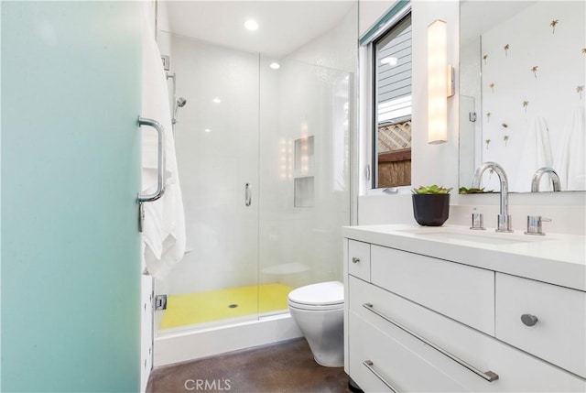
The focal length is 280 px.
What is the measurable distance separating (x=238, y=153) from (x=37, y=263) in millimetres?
2274

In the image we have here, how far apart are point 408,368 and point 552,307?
0.53m

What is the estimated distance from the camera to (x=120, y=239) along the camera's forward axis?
720 millimetres

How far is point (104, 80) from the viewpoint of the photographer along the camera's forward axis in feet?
1.95

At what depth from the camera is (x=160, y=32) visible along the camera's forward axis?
203 cm

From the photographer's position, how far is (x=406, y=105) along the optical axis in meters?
1.88

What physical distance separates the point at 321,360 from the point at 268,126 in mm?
1940

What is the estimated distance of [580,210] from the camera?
3.25 feet

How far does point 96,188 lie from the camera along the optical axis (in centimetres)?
55

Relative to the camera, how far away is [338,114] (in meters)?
2.40

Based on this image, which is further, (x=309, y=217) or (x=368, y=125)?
(x=309, y=217)

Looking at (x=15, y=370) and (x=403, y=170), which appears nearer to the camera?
(x=15, y=370)

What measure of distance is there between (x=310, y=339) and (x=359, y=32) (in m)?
2.21

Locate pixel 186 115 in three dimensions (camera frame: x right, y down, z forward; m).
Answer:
(-0.91, -0.69, 2.40)

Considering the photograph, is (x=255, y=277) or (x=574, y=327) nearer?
(x=574, y=327)

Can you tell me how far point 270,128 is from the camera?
2656mm

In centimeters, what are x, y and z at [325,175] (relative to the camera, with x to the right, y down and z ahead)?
(29, -19, 249)

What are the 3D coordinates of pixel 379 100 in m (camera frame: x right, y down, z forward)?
(0.65, -0.73, 2.13)

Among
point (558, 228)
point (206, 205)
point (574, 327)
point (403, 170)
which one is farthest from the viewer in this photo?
point (206, 205)

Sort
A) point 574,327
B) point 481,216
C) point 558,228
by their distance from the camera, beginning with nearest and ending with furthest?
point 574,327
point 558,228
point 481,216

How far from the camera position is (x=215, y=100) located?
8.34 feet

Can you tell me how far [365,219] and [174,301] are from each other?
5.52ft

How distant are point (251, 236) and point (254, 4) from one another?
1927 millimetres
